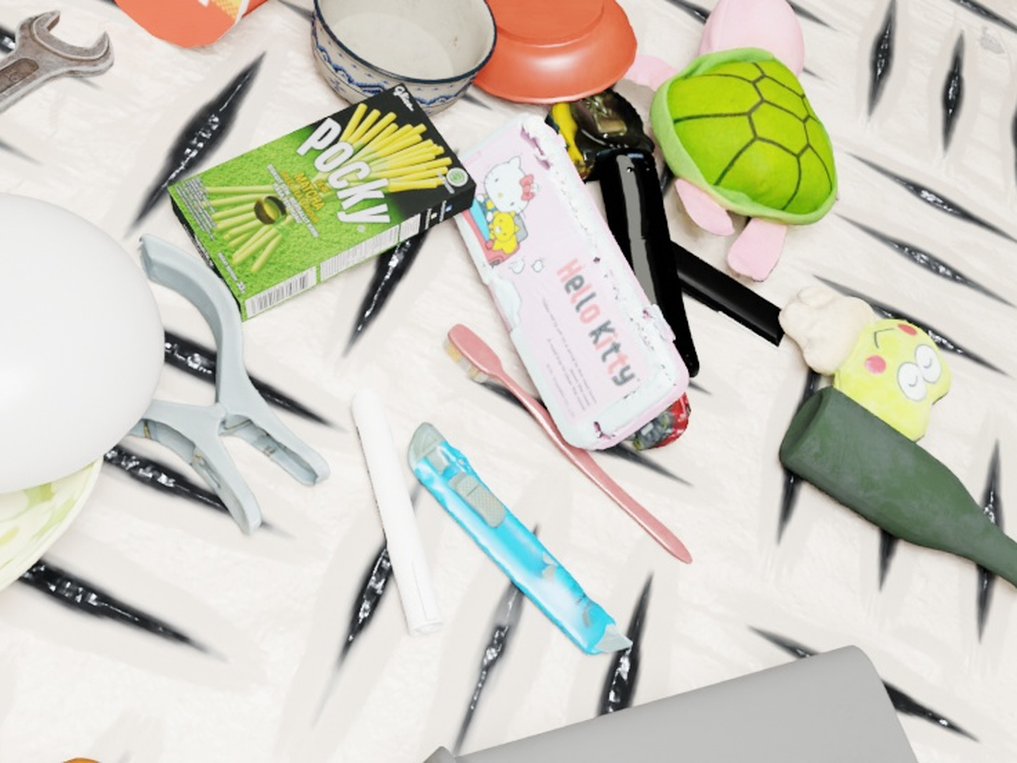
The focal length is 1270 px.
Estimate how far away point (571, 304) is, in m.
0.69
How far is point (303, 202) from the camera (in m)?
0.69
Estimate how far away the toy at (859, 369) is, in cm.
79.7
